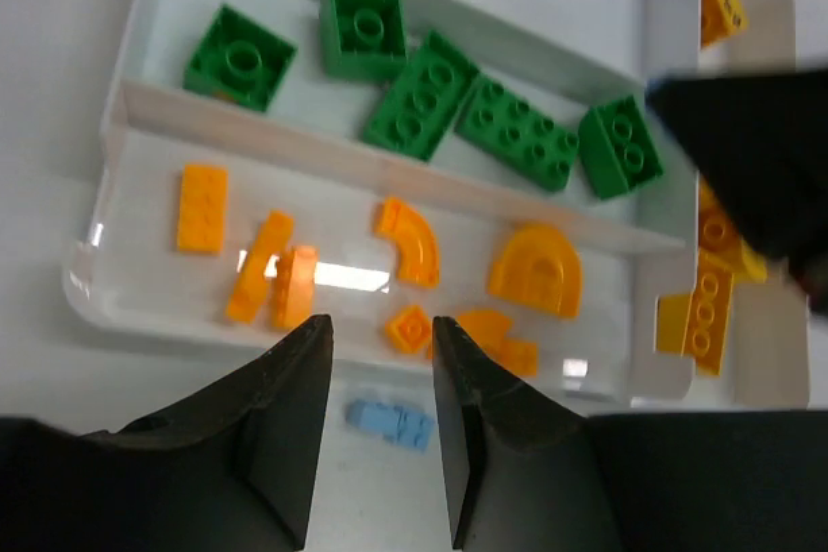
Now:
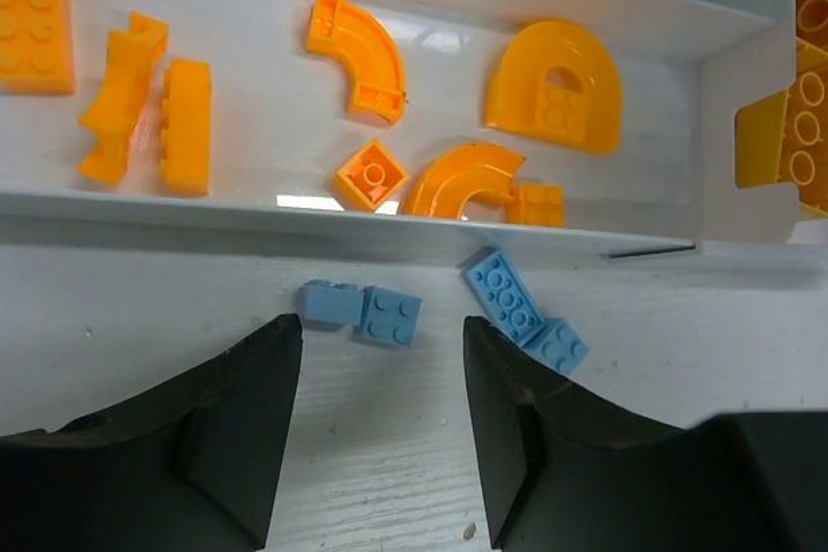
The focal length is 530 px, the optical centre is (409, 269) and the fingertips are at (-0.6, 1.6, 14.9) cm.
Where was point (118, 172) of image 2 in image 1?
[253, 318]
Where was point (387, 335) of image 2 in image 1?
[410, 442]
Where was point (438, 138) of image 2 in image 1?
[457, 302]
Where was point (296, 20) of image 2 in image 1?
[371, 213]
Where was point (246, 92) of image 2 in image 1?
[333, 261]
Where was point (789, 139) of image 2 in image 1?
[693, 320]
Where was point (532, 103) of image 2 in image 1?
[522, 282]
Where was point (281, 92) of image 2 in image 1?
[356, 263]
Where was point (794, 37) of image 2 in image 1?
[697, 252]
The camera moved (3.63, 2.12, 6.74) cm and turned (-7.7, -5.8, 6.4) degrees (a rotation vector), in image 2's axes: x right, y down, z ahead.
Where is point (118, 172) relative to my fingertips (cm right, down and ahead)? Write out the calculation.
In image 1: (253, 318)
Lens distortion: small
Without the rotation = (253, 318) rotated by (7.7, 5.8, -6.4) degrees = (313, 260)
Parallax in x = 313 - 118 = 195 px
Pixels from centre = 313 - 409 = -96 px
Depth = (focal length × move right - pixels from centre × move ahead) / parallax = (530 × 3.63 - (-96) × 6.74) / 195 = (1923.9 - (-647.04)) / 195 = 2570.94 / 195 = 13.2 cm
Right of the camera = (x - centre x) × depth / focal length = (118 - 409) × 13.2 / 530 = -7.2 cm
Down from the camera = (y - centre y) × depth / focal length = (172 - 269) × 13.2 / 530 = -2.4 cm
From the fingertips = (right, down, depth) - fingertips = (-7.2, -2.4, 13.2) - (-0.6, 1.6, 14.9) = (-6.6, -4.0, -1.7) cm
Would closing now pinch that exact spot? no
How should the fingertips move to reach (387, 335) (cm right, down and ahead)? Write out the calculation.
In image 1: (410, 442)
Lens distortion: small
Without the rotation = (410, 442) rotated by (7.7, 5.8, -6.4) degrees = (478, 363)
Parallax in x = 478 - 387 = 91 px
Pixels from centre = 478 - 409 = 69 px
Depth = (focal length × move right - pixels from centre × move ahead) / parallax = (530 × 3.63 - 69 × 6.74) / 91 = (1923.9 - 465.06) / 91 = 1458.84 / 91 = 16.0 cm
Right of the camera = (x - centre x) × depth / focal length = (387 - 409) × 16.0 / 530 = -0.7 cm
Down from the camera = (y - centre y) × depth / focal length = (335 - 269) × 16.0 / 530 = 2.0 cm
From the fingertips = (right, down, depth) - fingertips = (-0.7, 2.0, 16.0) - (-0.6, 1.6, 14.9) = (-0.1, 0.4, 1.1) cm
Would closing now pinch that exact spot? maybe
